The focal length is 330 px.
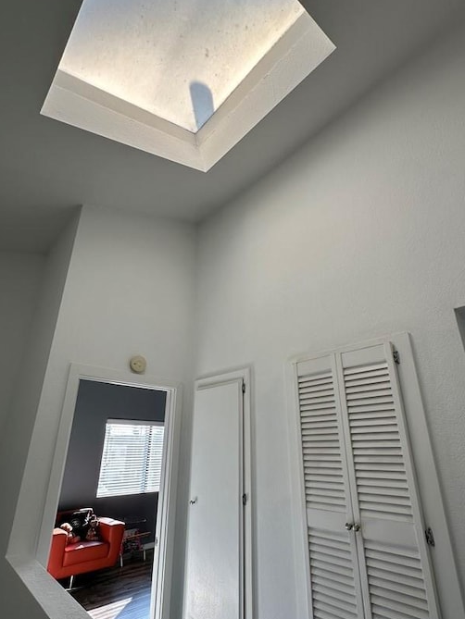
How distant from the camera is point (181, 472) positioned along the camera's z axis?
93.6 inches

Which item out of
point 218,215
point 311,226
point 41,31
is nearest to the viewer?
point 41,31

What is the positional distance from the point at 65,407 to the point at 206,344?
1056 millimetres

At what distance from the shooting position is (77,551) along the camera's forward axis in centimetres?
345

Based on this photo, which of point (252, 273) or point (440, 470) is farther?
point (252, 273)

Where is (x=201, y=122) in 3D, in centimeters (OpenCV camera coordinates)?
(-21, -126, 235)

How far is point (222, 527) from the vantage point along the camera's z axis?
190cm

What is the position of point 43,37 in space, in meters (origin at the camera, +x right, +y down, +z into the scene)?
(-0.83, -1.19, 1.57)

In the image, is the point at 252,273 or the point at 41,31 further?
the point at 252,273

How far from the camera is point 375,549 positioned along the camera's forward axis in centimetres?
126

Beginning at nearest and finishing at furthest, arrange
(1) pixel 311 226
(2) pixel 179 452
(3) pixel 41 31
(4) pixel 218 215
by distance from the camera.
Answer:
(3) pixel 41 31
(1) pixel 311 226
(2) pixel 179 452
(4) pixel 218 215

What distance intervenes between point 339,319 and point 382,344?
0.95 feet

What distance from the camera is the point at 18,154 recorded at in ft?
7.02

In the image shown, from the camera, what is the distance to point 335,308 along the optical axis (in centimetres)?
175

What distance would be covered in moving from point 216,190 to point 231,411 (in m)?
1.70

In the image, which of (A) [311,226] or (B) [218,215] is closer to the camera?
(A) [311,226]

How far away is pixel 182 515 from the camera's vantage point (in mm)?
2264

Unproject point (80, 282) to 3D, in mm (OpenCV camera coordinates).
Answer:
(-1082, -179, 2411)

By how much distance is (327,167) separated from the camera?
6.76 ft

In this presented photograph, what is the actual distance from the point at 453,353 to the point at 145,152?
2.10 meters

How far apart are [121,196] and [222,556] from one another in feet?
8.39

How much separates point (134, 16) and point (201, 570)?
315 cm

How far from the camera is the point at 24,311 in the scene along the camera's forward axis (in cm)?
300
